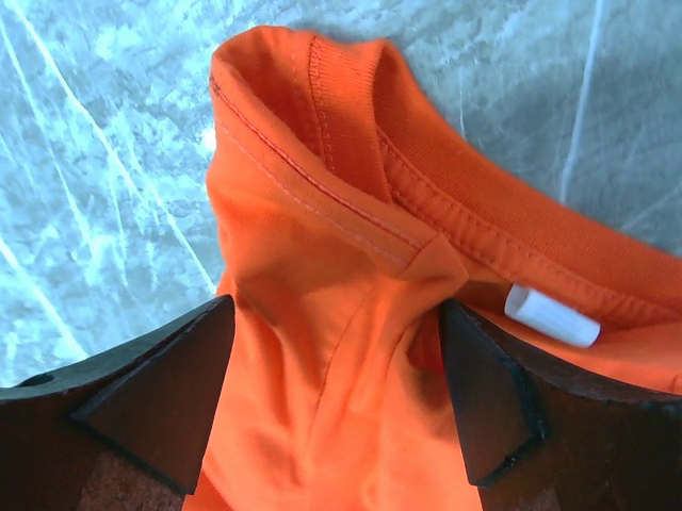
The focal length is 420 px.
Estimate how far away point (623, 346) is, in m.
0.123
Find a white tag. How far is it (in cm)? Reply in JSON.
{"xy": [529, 308], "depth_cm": 12.1}
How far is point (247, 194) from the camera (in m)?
0.130
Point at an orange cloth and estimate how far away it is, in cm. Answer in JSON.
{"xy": [360, 215], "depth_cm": 11.6}
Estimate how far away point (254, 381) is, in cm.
16.6
